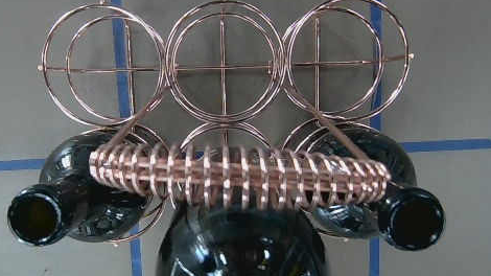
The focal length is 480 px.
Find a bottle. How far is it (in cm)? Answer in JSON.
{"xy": [69, 203], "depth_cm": 22.6}
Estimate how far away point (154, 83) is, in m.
0.46
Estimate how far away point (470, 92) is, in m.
0.46
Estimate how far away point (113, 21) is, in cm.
45.1
